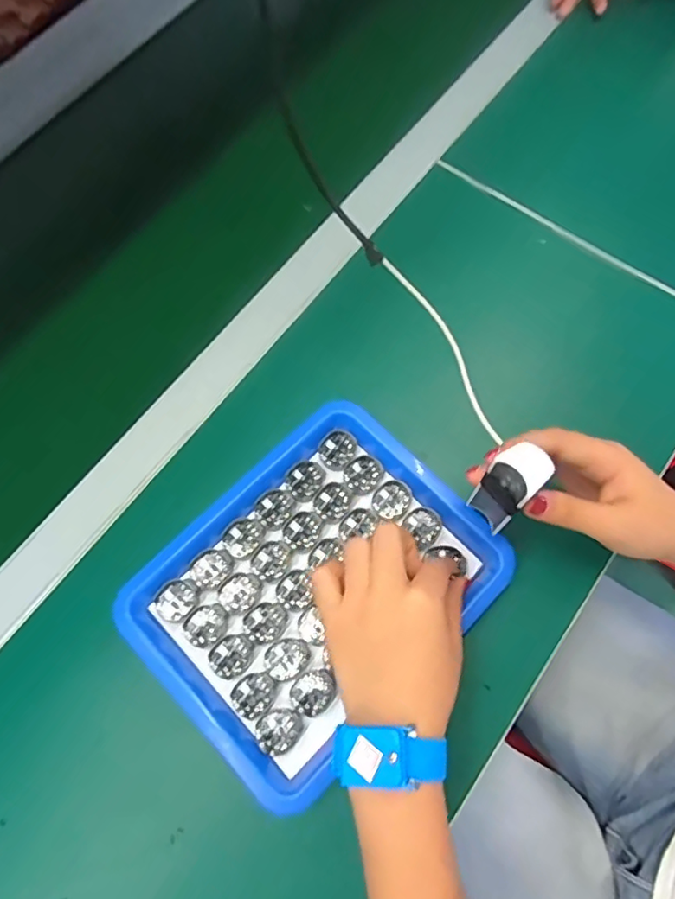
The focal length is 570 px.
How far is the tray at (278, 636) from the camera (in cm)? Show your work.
Endpoints: (436, 476), (192, 723)
Physical size ≈ 23.2 cm
Size in pixels = √((436 − 192)² + (723 − 476)²) = 347 px
Distance from the camera = focal length × physical size ÷ size in pixels = 570 × 23.2 ÷ 347 = 38.1 cm
